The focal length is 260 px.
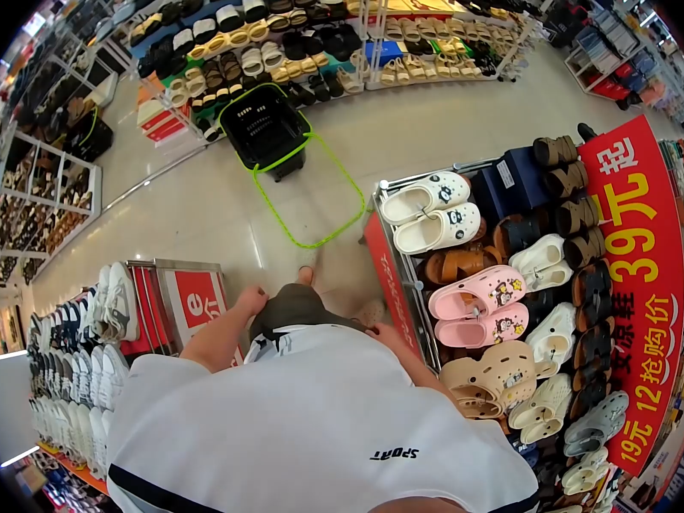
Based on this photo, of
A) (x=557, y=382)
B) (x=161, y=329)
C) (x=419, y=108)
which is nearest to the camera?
(x=557, y=382)

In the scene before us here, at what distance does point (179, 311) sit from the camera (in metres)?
0.899

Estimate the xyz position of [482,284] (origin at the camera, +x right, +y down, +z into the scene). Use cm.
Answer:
(34.5, 6.8, 57.4)

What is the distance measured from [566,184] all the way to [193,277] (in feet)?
4.923

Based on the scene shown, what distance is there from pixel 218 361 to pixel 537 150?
3.181 feet

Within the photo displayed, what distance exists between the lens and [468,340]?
0.617 metres

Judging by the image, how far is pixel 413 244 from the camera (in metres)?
0.666

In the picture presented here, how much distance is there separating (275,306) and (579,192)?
103.1 centimetres

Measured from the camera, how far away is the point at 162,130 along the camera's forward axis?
1276mm

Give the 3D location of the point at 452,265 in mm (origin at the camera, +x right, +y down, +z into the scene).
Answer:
(296, 23, 661)

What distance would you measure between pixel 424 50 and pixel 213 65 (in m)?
1.469

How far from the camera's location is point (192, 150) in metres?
1.632

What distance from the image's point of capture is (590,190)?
576 millimetres

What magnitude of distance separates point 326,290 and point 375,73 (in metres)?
1.498

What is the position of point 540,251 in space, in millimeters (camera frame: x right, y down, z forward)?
(553, -18, 576)

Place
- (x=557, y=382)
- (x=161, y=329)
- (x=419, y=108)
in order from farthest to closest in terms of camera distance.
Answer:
1. (x=419, y=108)
2. (x=161, y=329)
3. (x=557, y=382)

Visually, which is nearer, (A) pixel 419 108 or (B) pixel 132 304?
(B) pixel 132 304

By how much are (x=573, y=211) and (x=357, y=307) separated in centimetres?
120.0

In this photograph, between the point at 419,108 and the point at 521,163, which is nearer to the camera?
the point at 521,163

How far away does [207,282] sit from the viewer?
1228 millimetres

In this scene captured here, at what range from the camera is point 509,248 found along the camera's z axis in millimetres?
649

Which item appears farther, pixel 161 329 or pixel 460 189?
pixel 161 329

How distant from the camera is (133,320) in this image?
0.655 meters
